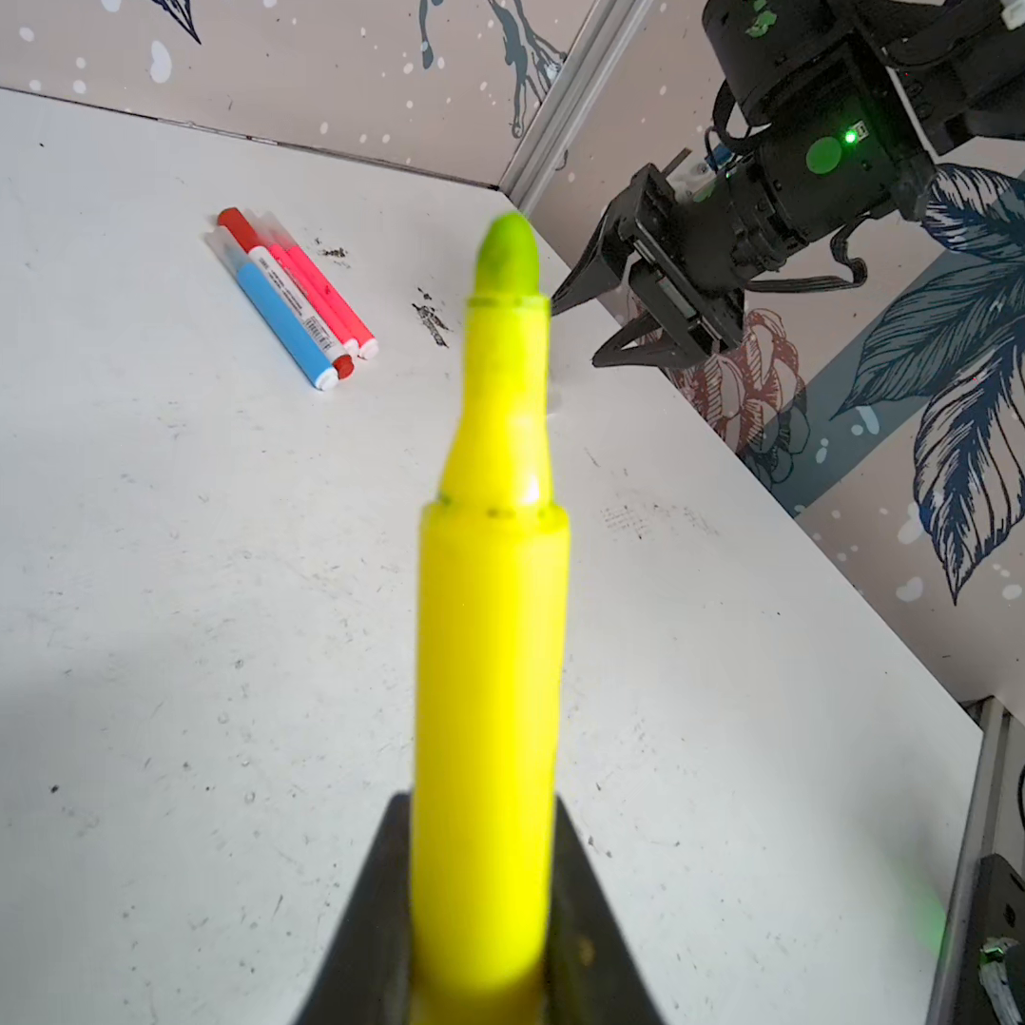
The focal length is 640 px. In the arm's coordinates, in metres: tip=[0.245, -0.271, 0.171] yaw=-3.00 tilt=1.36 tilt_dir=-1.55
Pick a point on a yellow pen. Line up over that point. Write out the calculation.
Yellow pen: pixel (496, 529)
Going straight down, the gripper lands: below the picture
Offset right in the picture ~ -0.023 m
Offset up in the picture ~ 0.003 m
Picture right, in the arm's axes = (cos(yaw), sin(yaw)) = (cos(-3.00), sin(-3.00)) = (-0.990, -0.141)
Picture up, in the arm's axes = (-sin(yaw), cos(yaw)) = (0.141, -0.990)
Move = offset right * picture right + offset up * picture up = -0.023 * (-0.990, -0.141) + 0.003 * (0.141, -0.990) = (0.023, 0.000) m
Goal = tip + move = (0.245, -0.271) + (0.023, 0.000) = (0.268, -0.271) m
Length of the move = sqrt(0.023**2 + 0.000**2) = 0.023 m
Lined up to begin with (within 0.02 m)? 0.023 >= 0.02, so no
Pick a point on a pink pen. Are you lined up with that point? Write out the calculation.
Pink pen: pixel (268, 220)
Going straight down, the gripper lands: below the picture
Offset right in the picture ~ -0.084 m
Offset up in the picture ~ 0.418 m
Picture right, in the arm's axes = (cos(yaw), sin(yaw)) = (cos(-3.00), sin(-3.00)) = (-0.990, -0.141)
Picture up, in the arm's axes = (-sin(yaw), cos(yaw)) = (0.141, -0.990)
Move = offset right * picture right + offset up * picture up = -0.084 * (-0.990, -0.141) + 0.418 * (0.141, -0.990) = (0.142, -0.402) m
Goal = tip + move = (0.245, -0.271) + (0.142, -0.402) = (0.387, -0.673) m
Length of the move = sqrt(0.142**2 + (-0.402)**2) = 0.426 m
Lined up (within 0.02 m)? 0.426 >= 0.02, so no
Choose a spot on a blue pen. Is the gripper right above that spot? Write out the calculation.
Blue pen: pixel (249, 275)
Going straight down, the gripper lands: below the picture
Offset right in the picture ~ -0.079 m
Offset up in the picture ~ 0.348 m
Picture right, in the arm's axes = (cos(yaw), sin(yaw)) = (cos(-3.00), sin(-3.00)) = (-0.990, -0.141)
Picture up, in the arm's axes = (-sin(yaw), cos(yaw)) = (0.141, -0.990)
Move = offset right * picture right + offset up * picture up = -0.079 * (-0.990, -0.141) + 0.348 * (0.141, -0.990) = (0.127, -0.333) m
Goal = tip + move = (0.245, -0.271) + (0.127, -0.333) = (0.372, -0.604) m
Length of the move = sqrt(0.127**2 + (-0.333)**2) = 0.356 m
Lined up (within 0.02 m)? 0.356 >= 0.02, so no
